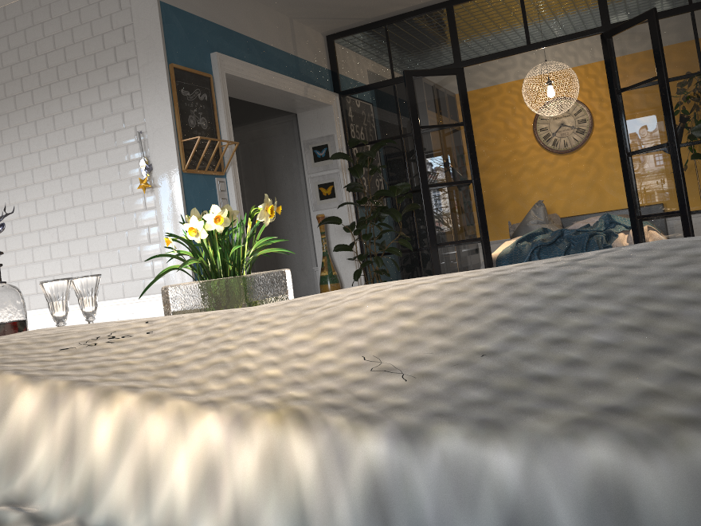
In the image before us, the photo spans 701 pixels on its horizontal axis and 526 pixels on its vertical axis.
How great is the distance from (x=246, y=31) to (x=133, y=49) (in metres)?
1.25

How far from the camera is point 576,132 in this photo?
8.84m

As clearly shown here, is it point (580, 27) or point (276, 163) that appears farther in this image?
point (276, 163)

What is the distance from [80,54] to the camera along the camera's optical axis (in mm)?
5056

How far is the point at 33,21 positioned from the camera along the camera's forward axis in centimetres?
523

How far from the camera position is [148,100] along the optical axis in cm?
483

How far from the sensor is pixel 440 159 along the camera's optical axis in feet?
21.7

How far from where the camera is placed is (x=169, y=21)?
191 inches

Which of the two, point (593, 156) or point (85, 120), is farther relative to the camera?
point (593, 156)

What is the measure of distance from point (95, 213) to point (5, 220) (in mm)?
937

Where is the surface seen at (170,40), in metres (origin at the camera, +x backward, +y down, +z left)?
(-4.84, -1.57, 1.27)

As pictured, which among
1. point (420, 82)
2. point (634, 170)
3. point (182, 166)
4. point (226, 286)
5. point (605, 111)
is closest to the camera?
point (226, 286)

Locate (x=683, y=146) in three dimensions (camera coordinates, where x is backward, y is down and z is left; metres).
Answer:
(-6.02, -0.99, -2.83)

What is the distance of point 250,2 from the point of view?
593 centimetres

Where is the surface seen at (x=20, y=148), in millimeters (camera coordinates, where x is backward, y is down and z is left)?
(-5363, -886, 2568)

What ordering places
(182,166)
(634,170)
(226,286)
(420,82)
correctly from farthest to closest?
(420,82), (634,170), (182,166), (226,286)

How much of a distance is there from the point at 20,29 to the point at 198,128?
1.71 metres

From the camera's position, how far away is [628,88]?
19.8ft

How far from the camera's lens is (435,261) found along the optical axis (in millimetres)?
6539

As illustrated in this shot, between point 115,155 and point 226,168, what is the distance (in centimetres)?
80

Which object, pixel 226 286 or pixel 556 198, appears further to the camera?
pixel 556 198

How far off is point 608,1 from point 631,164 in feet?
4.82

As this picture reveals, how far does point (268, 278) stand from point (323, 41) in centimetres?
611
